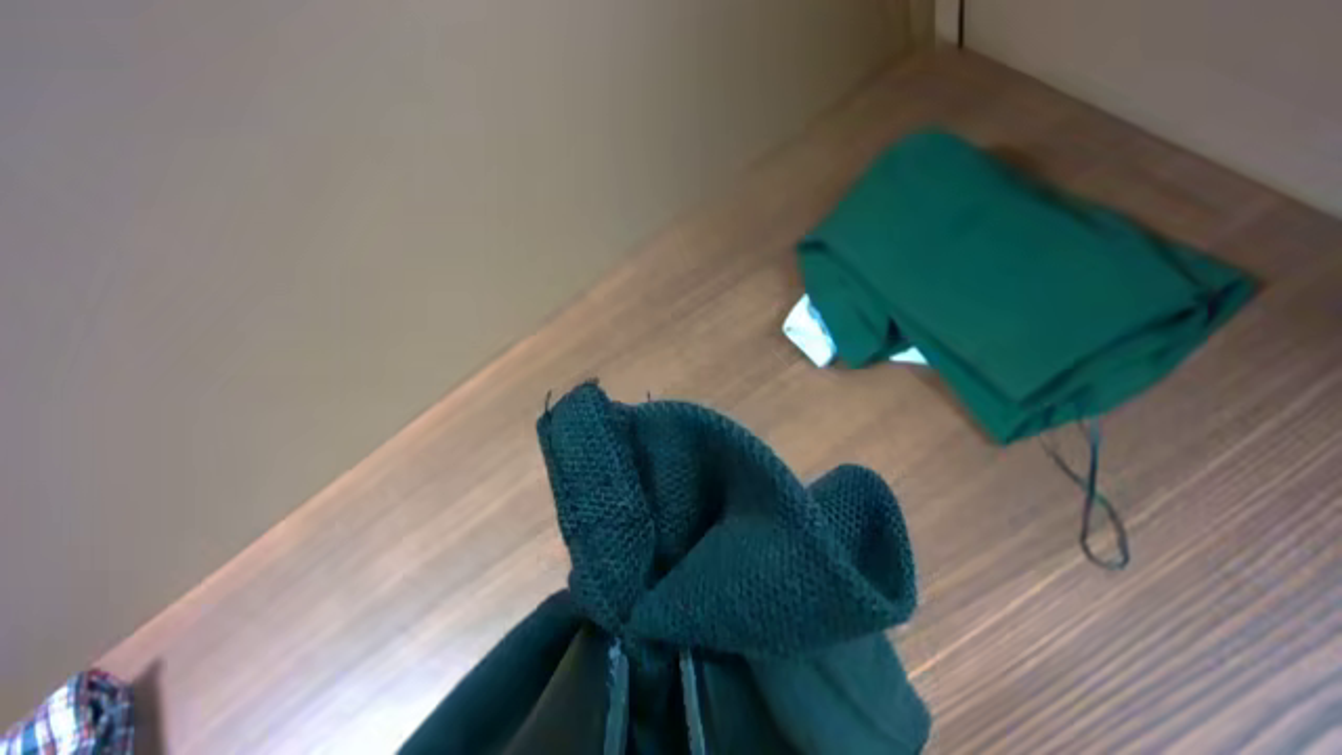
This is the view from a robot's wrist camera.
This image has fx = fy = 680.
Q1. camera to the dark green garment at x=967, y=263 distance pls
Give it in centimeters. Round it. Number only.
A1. 54

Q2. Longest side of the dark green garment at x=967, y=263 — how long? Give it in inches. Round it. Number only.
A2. 11

